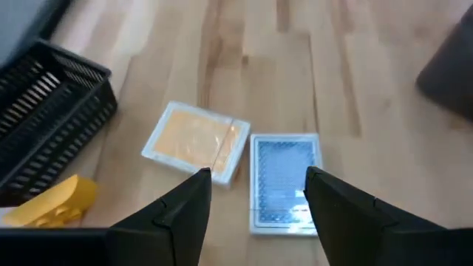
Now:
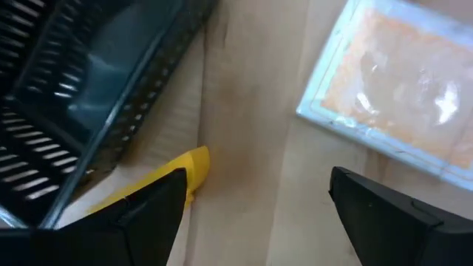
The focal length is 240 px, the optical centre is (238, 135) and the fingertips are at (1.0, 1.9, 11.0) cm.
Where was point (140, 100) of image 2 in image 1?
[54, 159]
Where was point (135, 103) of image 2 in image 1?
[50, 158]
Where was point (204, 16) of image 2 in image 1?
[108, 115]
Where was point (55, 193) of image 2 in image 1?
out of view
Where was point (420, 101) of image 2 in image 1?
[196, 141]
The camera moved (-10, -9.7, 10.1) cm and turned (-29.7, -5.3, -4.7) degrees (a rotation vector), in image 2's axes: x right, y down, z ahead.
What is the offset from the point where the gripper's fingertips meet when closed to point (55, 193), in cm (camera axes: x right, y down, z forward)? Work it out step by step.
In image 1: out of view, so can't triangulate
Estimated depth ≈ 10.9 cm
Right of the camera = (x − centre x) × depth ÷ focal length = (55 − 238) × 10.9 ÷ 240 = -8.3 cm
Down from the camera = (y − centre y) × depth ÷ focal length = (193 − 135) × 10.9 ÷ 240 = 2.6 cm
From the fingertips = (right, down, depth) − fingertips = (-8.3, 2.6, 10.9) − (1.0, 1.9, 11.0) = (-9.3, 0.7, -0.1) cm
Between the fingers? no
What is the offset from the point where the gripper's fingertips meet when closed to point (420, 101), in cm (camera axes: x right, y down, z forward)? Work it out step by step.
In image 1: (196, 141)
Lens distortion: small
With the camera's turn undone = (196, 141) rotated by (29.7, 5.3, 4.7) degrees = (220, 4)
Shift in x = 220 − 420 = -200 px
Pixels from centre = 220 − 238 = -18 px
Depth = (focal length × move right − pixels from centre × move ahead) ÷ shift = (240 × (-10) − (-18) × 10.1) ÷ (-200) = (-2400 − (-181.8)) ÷ (-200) = -2218.2 ÷ (-200) = 11.1 cm
Right of the camera = (x − centre x) × depth ÷ focal length = (420 − 238) × 11.1 ÷ 240 = 8.4 cm
Down from the camera = (y − centre y) × depth ÷ focal length = (101 − 135) × 11.1 ÷ 240 = -1.6 cm
From the fingertips = (right, down, depth) − fingertips = (8.4, -1.6, 11.1) − (1.0, 1.9, 11.0) = (7.4, -3.5, 0.1) cm
Between the fingers? no
